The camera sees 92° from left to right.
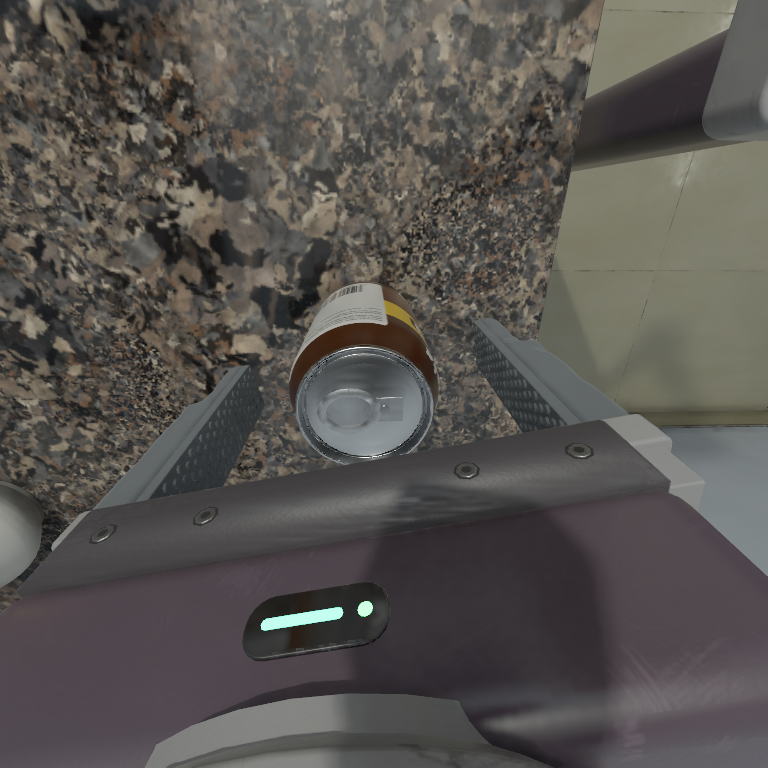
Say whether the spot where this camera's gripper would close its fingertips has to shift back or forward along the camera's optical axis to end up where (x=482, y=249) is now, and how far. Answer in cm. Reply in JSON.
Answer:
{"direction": "forward", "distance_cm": 4.6}

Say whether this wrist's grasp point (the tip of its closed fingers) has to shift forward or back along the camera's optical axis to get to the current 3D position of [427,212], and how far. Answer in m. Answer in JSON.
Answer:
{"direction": "forward", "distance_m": 0.035}

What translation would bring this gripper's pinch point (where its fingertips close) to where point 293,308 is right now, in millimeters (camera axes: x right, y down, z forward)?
(-50, -40, 57)

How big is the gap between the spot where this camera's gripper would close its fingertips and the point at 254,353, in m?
0.106

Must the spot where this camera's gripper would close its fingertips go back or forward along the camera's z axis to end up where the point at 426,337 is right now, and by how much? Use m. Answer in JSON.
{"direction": "forward", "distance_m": 0.069}

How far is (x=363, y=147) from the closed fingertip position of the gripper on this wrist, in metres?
0.124

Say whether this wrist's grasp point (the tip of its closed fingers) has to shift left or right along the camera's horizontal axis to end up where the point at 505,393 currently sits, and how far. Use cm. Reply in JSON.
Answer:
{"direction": "right", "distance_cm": 5.7}

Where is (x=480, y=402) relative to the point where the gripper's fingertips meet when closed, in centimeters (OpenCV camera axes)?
(8.3, 2.4, 9.4)

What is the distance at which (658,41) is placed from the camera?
2.966 feet

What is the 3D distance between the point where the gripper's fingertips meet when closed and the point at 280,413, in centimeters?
11.8

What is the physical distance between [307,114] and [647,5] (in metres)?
1.214

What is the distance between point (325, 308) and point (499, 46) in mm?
161

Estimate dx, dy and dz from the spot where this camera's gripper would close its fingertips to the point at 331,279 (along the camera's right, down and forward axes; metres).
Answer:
(-0.024, -0.057, 0.050)

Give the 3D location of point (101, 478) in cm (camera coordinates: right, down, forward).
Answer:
(-22.7, 7.6, 29.5)

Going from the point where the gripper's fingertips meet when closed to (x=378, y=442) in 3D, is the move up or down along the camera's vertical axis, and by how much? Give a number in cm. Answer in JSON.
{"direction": "down", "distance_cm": 3.4}

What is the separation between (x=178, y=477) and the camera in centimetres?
11.2

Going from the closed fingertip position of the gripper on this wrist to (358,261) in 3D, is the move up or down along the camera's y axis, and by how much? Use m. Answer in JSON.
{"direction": "up", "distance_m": 0.067}

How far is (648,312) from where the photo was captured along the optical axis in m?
1.206

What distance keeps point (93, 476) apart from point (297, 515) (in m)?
0.318

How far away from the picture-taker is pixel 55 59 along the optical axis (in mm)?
183
